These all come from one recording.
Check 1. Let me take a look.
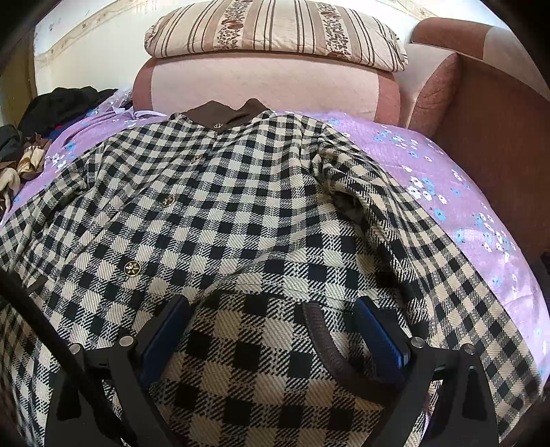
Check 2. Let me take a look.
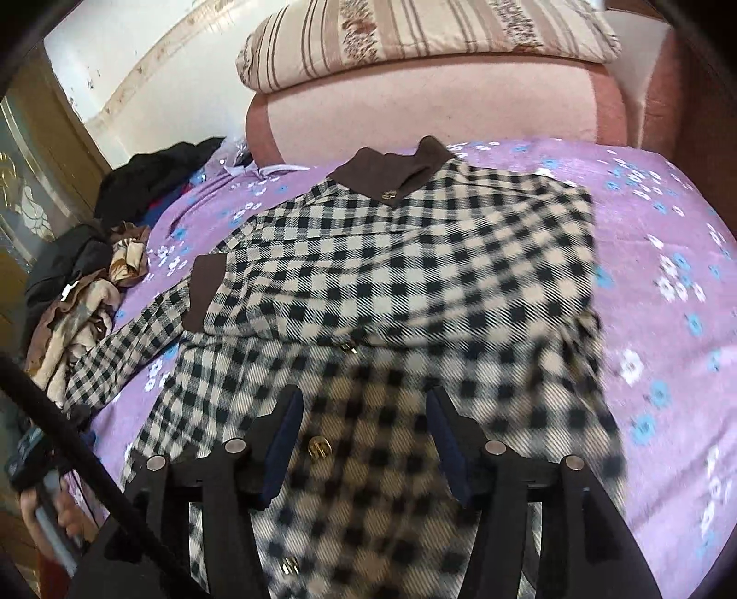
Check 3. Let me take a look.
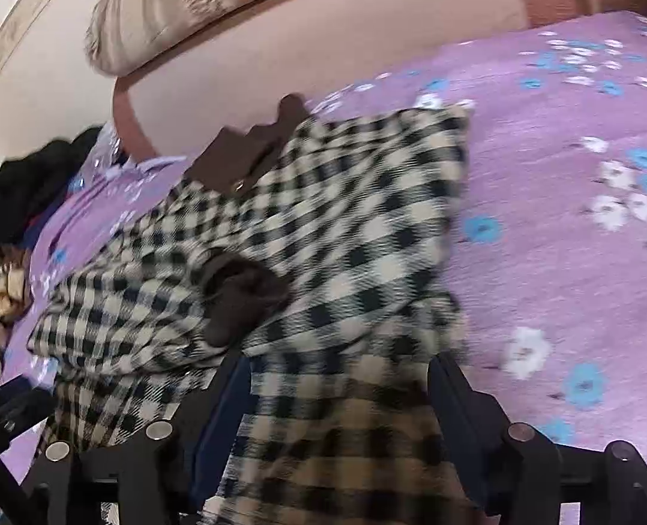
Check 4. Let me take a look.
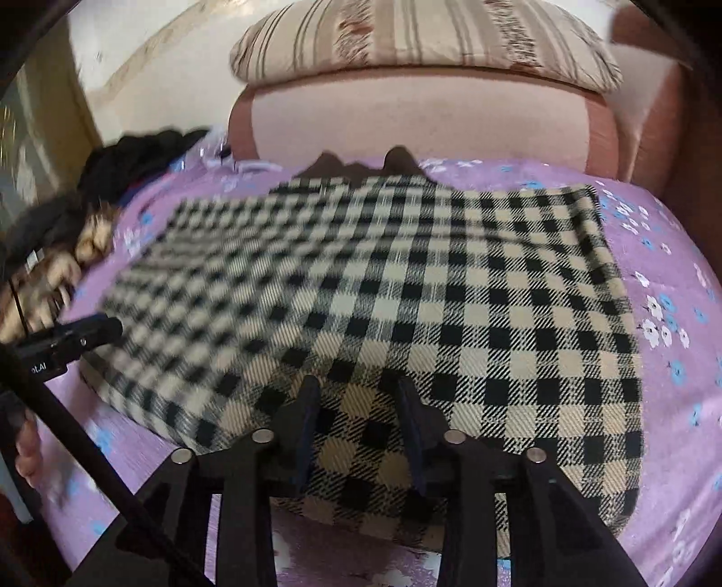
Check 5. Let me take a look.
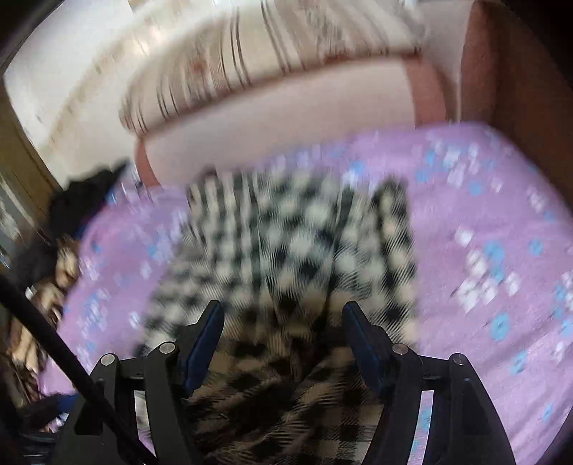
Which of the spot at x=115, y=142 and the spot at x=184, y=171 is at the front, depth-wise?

The spot at x=184, y=171

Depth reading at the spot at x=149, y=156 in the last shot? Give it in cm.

~46.6 centimetres

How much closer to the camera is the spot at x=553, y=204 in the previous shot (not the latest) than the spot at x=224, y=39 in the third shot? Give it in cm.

26.5 centimetres

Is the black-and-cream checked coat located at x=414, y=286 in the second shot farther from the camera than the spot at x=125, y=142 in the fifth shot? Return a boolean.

False

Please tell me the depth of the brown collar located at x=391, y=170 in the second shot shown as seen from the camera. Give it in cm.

~32.3 centimetres

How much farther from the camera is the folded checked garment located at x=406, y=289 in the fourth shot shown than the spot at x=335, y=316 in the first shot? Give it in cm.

6.2 centimetres

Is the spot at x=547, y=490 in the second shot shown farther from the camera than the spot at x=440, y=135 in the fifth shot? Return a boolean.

False

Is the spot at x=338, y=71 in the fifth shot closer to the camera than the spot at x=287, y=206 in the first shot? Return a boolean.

False

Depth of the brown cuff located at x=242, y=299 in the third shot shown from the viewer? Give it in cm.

~19.8 centimetres

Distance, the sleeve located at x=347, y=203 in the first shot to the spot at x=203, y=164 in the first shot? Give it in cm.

~17.6 centimetres

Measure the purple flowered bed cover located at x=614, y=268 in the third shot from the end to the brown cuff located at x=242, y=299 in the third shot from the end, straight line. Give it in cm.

~20.7 centimetres

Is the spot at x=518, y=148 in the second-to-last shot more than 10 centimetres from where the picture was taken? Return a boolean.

True

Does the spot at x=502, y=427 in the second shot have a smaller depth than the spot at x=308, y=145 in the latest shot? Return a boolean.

True

